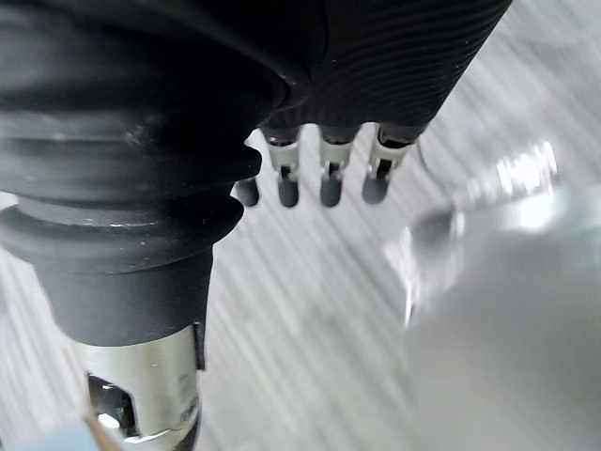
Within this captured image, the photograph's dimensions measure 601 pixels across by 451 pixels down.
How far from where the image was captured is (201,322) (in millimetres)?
80

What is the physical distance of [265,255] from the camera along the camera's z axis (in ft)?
2.46

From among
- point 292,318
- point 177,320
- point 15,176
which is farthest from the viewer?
point 292,318

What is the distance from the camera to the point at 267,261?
29.53 inches

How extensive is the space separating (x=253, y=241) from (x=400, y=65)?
70.4 centimetres

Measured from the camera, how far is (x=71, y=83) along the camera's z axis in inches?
1.69

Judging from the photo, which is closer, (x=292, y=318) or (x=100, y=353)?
(x=100, y=353)

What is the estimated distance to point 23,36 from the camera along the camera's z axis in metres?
0.04

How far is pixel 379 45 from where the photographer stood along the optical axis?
71 mm

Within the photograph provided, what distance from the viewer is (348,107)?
98 mm

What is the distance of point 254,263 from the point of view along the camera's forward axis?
76.0 cm

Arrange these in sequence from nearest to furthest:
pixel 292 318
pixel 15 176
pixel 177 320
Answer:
pixel 15 176
pixel 177 320
pixel 292 318

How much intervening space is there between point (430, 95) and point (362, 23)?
0.143ft

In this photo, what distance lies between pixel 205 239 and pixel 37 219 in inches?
1.26

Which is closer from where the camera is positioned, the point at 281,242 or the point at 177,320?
the point at 177,320

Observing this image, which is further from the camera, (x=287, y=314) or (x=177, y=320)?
(x=287, y=314)

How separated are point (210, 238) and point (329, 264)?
63.7 cm

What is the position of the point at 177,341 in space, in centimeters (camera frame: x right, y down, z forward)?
(-3.1, 2.7, 7.5)

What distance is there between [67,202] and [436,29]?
8.9 centimetres

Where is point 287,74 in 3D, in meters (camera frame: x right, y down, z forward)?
(-0.002, -0.038, 0.066)

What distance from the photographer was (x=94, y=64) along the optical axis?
42 mm

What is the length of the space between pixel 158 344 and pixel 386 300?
624 millimetres

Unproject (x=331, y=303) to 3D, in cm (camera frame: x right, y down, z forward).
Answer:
(8.7, 15.7, 68.7)
